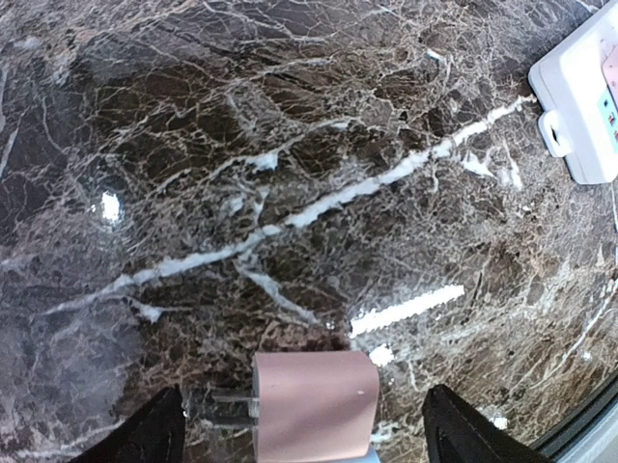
- measured depth of the surface at (x=475, y=440): 6.0 centimetres
- the surface at (x=308, y=195) depth: 12.3 centimetres
- the surface at (x=377, y=393) z-depth: 10.4 centimetres
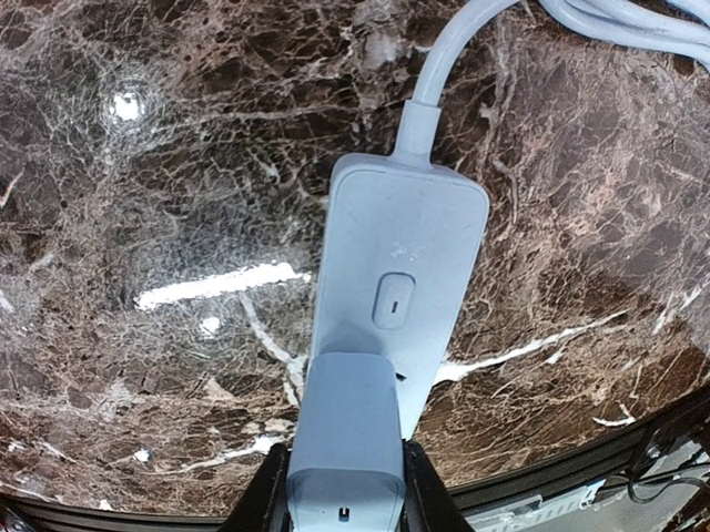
- measured depth of the surface at (x=606, y=252): 14.0 centimetres
- the surface at (x=621, y=92) depth: 10.8 centimetres
- the surface at (x=650, y=140) z-depth: 11.6 centimetres
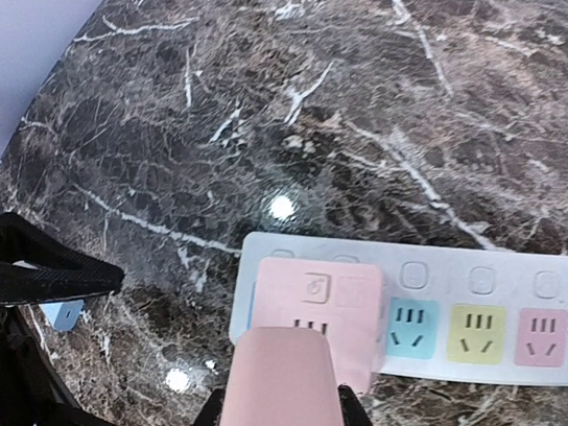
- measured depth of the surface at (x=477, y=154): 23.2 centimetres
- the surface at (x=29, y=66) depth: 48.2 centimetres
- the surface at (x=525, y=404) z-depth: 17.5 centimetres
